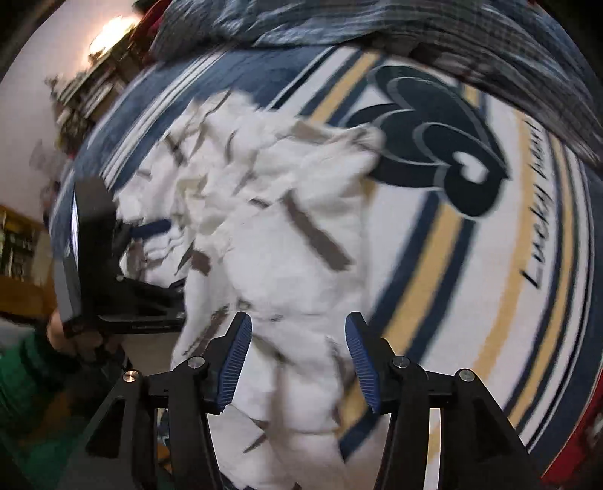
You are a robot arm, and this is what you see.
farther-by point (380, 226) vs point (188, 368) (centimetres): 11
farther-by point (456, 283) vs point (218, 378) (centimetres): 9
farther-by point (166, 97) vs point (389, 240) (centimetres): 14
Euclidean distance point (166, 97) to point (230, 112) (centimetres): 25
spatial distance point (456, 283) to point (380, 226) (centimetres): 8
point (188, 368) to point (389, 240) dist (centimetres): 17
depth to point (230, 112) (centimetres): 23
